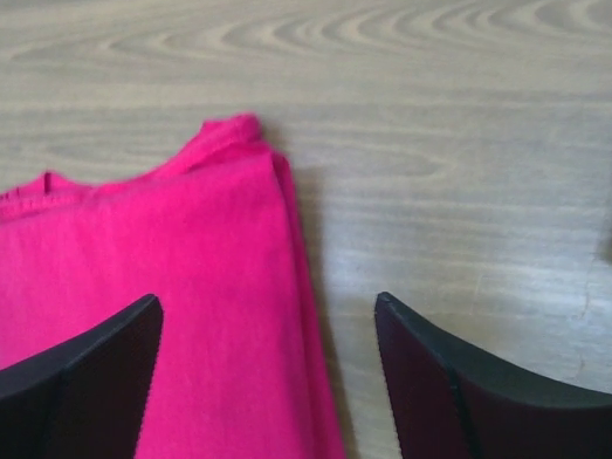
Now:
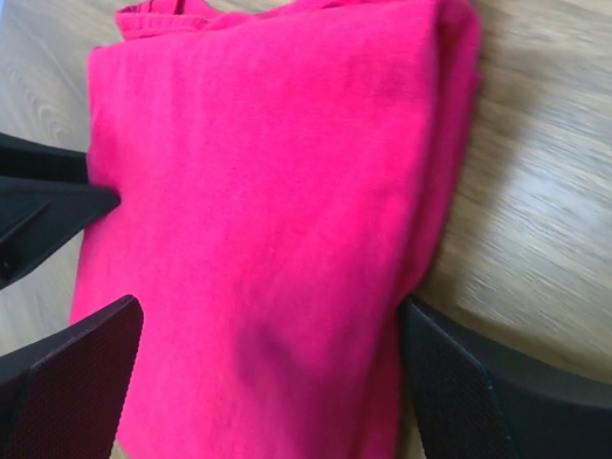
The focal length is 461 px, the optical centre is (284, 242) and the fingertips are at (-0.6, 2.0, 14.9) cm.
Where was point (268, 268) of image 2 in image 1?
[213, 328]
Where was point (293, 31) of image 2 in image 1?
[185, 184]
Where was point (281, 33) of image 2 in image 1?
[176, 187]
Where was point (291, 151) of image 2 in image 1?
[203, 253]
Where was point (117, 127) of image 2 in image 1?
[14, 291]
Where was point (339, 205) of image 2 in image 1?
[251, 270]
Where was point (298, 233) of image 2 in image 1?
[228, 297]
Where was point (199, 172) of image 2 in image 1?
[126, 293]
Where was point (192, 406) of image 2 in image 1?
[188, 456]
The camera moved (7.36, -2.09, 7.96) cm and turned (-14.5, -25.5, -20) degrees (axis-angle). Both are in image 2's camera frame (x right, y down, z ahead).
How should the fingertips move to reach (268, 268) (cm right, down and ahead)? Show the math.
In image 1: (213, 328)
Lens distortion: small
Corrected for the turn = (213, 328) rotated by (14.5, 25.5, 20) degrees = (414, 218)
Parallax in x = 414 − 268 = 146 px
Pixels from centre = 414 − 284 = 130 px
Depth = (focal length × move right − pixels from centre × move ahead) ÷ parallax = (461 × 7.36 − 130 × 7.96) ÷ 146 = (3392.96 − 1034.8) ÷ 146 = 2358.16 ÷ 146 = 16.2 cm
Right of the camera = (x − centre x) × depth ÷ focal length = (268 − 284) × 16.2 ÷ 461 = -0.6 cm
Down from the camera = (y − centre y) × depth ÷ focal length = (268 − 242) × 16.2 ÷ 461 = 0.9 cm
From the fingertips = (right, down, depth) − fingertips = (-0.6, 0.9, 16.2) − (-0.6, 2.0, 14.9) = (0.0, -1.1, 1.3) cm
Between the fingers? no
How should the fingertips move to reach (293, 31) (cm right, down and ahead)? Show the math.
In image 1: (185, 184)
Lens distortion: small
Corrected for the turn = (185, 184) rotated by (14.5, 25.5, 20) degrees = (442, 61)
Parallax in x = 442 − 293 = 149 px
Pixels from centre = 442 − 284 = 158 px
Depth = (focal length × move right − pixels from centre × move ahead) ÷ parallax = (461 × 7.36 − 158 × 7.96) ÷ 149 = (3392.96 − 1257.68) ÷ 149 = 2135.28 ÷ 149 = 14.3 cm
Right of the camera = (x − centre x) × depth ÷ focal length = (293 − 284) × 14.3 ÷ 461 = 0.3 cm
Down from the camera = (y − centre y) × depth ÷ focal length = (31 − 242) × 14.3 ÷ 461 = -6.5 cm
From the fingertips = (right, down, depth) − fingertips = (0.3, -6.5, 14.3) − (-0.6, 2.0, 14.9) = (0.9, -8.5, -0.6) cm
Between the fingers? no
